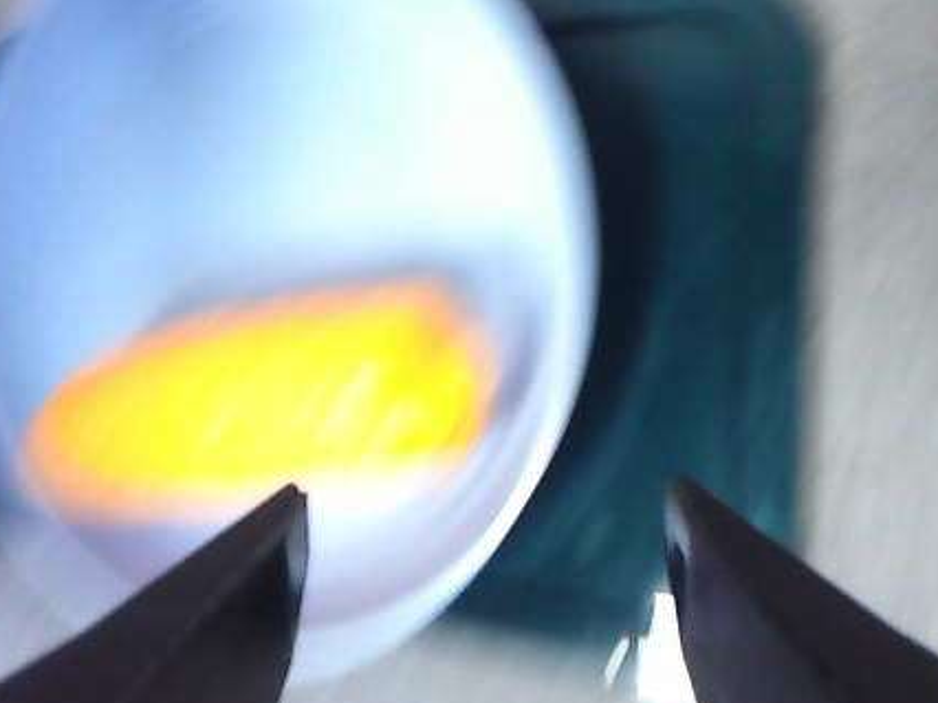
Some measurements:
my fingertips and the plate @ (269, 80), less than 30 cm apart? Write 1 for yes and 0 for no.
1
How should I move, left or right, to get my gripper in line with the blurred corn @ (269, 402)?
Left, I think.
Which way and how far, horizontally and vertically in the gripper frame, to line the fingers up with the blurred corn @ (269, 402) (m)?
Shift 0.05 m left and 0.03 m down.
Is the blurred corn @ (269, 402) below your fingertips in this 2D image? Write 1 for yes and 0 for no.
0.
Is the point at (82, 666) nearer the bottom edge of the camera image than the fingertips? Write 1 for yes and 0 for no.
1.
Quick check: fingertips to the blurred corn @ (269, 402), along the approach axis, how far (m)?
That'd be 0.09 m.
